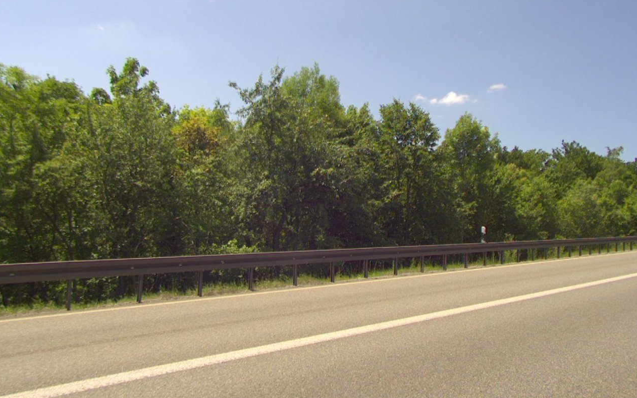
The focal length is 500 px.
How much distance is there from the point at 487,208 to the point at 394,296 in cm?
2589

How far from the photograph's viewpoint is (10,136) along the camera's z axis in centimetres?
1662

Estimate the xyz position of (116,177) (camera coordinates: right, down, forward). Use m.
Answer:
(-7.00, -0.73, 17.05)

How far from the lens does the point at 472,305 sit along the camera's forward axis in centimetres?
902

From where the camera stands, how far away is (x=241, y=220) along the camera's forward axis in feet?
74.3

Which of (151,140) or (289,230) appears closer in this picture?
(151,140)

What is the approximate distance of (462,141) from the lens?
31.4 meters

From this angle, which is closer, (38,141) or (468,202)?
(38,141)

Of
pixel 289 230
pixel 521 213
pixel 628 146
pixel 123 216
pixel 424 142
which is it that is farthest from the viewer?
pixel 628 146

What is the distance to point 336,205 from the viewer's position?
23505 millimetres

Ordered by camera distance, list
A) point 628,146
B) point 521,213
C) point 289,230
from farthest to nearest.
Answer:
point 628,146 → point 521,213 → point 289,230

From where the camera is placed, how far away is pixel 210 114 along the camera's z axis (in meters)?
27.6

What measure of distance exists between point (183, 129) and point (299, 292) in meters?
13.7

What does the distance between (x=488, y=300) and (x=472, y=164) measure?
72.1 ft

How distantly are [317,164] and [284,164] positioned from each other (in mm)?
3072

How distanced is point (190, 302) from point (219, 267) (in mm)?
1595

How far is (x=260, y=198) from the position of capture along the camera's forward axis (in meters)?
21.4

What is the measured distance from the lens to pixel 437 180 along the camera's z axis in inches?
1069

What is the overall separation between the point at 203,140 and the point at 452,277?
578 inches

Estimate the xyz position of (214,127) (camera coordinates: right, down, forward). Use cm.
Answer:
(-567, -373, 2703)

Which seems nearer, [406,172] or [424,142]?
[406,172]

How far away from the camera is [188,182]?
17897 millimetres

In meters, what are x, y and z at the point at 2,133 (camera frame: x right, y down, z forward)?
(-10.89, -2.16, 16.85)
